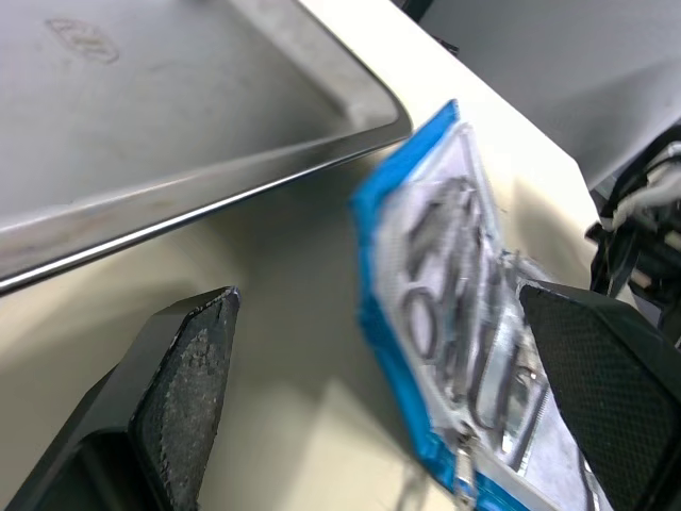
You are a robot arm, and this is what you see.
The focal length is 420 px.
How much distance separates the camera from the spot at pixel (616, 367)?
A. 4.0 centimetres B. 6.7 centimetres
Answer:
B
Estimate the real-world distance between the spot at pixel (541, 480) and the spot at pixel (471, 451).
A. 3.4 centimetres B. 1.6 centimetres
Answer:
A
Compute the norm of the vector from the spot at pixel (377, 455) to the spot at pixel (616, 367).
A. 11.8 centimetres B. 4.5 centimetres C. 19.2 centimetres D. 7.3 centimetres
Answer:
D
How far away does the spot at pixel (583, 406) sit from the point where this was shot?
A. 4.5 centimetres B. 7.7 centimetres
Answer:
B
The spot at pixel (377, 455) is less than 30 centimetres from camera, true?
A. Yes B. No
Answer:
A
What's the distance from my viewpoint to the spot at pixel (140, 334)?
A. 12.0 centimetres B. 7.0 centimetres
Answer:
B
